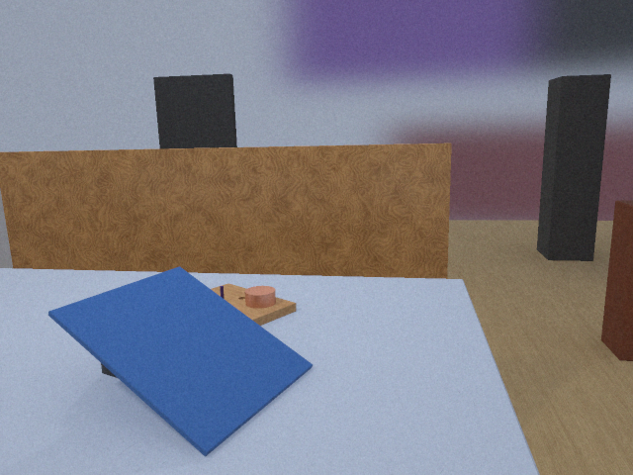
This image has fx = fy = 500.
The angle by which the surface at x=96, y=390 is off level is 0 deg.
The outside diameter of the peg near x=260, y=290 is 4 centimetres.
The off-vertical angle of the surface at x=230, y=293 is 90 deg.
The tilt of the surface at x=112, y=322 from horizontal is 26 deg.
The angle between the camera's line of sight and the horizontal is 12 deg.
